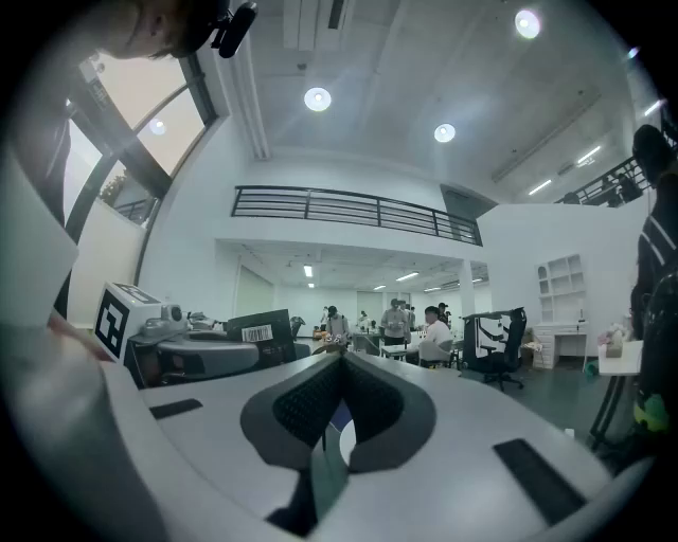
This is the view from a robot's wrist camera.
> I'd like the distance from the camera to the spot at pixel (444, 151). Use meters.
Approx. 4.261 m.
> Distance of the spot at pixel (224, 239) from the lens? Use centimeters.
Approx. 281.2 cm.
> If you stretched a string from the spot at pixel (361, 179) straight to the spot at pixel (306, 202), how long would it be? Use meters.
Approx. 1.781 m.
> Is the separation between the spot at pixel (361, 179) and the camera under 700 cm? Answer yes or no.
Yes.
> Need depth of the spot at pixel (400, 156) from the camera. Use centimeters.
Approx. 410.3 cm.
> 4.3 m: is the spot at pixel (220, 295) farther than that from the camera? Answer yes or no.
No.
